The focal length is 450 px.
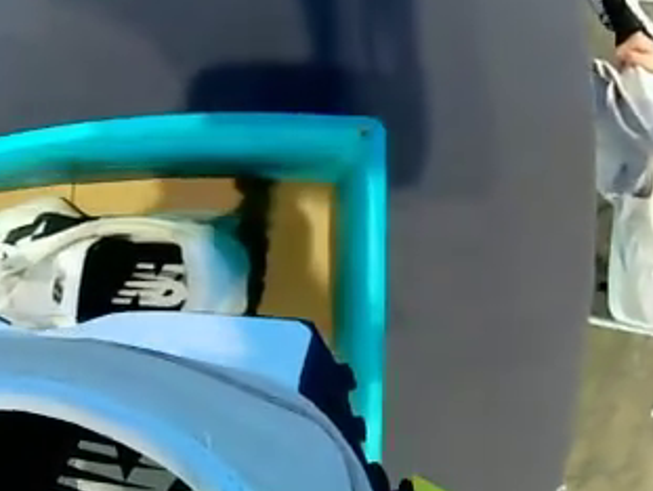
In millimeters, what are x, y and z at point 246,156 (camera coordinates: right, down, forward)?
(-47, -53, 256)

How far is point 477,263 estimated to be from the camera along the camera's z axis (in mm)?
350

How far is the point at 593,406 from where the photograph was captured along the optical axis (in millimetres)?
1210

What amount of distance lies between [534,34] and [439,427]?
0.37 meters

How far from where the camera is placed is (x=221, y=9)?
12.91 inches

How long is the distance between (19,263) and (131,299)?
8.3 cm

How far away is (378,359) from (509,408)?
0.23 m

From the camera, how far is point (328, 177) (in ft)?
1.04

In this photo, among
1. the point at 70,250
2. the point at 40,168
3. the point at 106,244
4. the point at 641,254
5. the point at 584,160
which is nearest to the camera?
the point at 70,250

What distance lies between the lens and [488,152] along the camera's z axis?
0.35 meters

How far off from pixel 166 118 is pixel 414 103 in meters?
0.21

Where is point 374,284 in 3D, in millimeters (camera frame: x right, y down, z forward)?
(22, 17, 199)

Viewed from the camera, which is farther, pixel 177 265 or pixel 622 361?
pixel 622 361

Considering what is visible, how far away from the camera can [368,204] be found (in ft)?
0.65

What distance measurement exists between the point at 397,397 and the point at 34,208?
32.5 cm

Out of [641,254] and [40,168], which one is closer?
[40,168]

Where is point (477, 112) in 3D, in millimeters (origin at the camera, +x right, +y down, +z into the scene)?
(123, -115, 347)

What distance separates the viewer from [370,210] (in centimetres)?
19.8

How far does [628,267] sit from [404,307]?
45.4 centimetres

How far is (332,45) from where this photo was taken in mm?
336

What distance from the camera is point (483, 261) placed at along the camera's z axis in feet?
1.15

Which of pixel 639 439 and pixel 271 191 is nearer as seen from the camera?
pixel 271 191

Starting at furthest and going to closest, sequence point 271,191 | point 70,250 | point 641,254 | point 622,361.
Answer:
1. point 622,361
2. point 641,254
3. point 271,191
4. point 70,250
